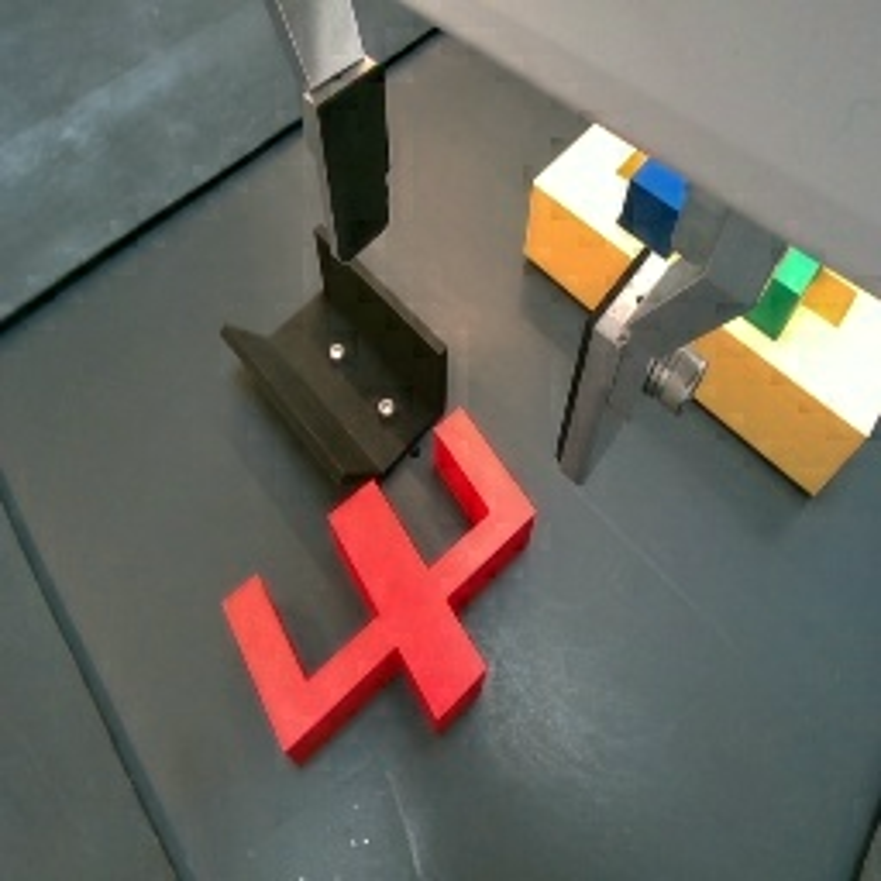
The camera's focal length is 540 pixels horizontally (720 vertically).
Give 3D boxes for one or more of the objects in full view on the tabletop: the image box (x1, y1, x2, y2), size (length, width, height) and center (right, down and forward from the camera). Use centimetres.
- red cross-shaped block: [224, 410, 533, 761], [15.4, 10.1, 3.0], [-1.9, 6.7, 28.7] cm

